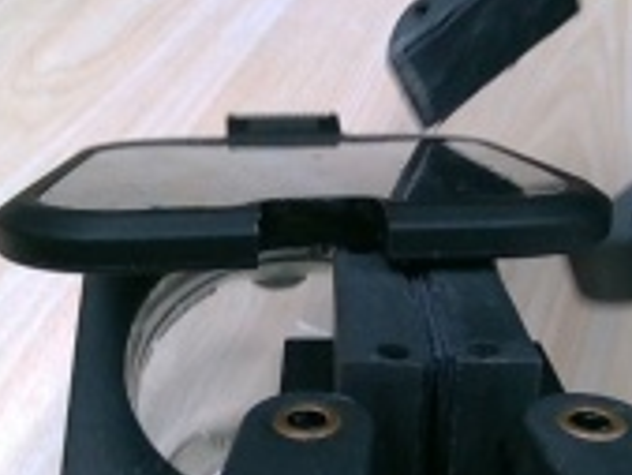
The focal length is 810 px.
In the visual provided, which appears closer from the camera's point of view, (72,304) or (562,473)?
(562,473)

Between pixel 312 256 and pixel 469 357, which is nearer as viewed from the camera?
pixel 469 357

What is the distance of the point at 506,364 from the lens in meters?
0.08

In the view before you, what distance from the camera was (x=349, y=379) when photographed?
8.2cm

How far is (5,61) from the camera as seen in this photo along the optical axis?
1.072 ft

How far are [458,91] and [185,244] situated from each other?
0.08 metres

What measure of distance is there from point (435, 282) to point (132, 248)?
0.04m

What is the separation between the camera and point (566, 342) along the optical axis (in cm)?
23.9

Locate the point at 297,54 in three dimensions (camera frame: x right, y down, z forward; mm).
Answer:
(-7, -74, 336)

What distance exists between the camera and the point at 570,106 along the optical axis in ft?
1.04

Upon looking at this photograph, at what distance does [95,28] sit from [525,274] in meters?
0.20

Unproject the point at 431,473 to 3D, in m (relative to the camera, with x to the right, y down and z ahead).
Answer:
(0.012, 0.025, 0.084)

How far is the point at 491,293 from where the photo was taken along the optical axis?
9.6 centimetres

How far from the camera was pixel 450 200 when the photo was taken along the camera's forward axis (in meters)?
0.11

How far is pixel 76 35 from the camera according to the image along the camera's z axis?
0.34 meters

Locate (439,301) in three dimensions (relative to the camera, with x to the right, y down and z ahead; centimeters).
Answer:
(1.5, 0.8, 9.5)

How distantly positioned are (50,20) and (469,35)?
24.0 centimetres

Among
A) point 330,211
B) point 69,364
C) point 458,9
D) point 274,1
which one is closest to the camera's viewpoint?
point 330,211

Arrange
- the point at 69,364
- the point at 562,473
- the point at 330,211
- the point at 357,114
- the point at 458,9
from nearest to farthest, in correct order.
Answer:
the point at 562,473 → the point at 330,211 → the point at 458,9 → the point at 69,364 → the point at 357,114

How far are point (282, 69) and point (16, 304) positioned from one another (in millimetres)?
143

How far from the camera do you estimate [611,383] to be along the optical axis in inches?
9.00

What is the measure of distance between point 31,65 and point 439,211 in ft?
0.86

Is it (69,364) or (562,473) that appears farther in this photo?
(69,364)
